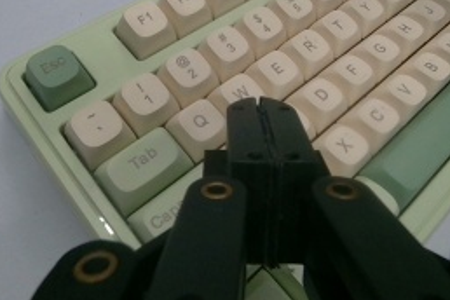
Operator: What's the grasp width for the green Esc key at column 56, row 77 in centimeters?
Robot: 1.8
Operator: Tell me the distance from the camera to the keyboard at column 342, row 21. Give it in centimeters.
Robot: 16.1
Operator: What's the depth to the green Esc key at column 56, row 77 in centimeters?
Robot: 12.8
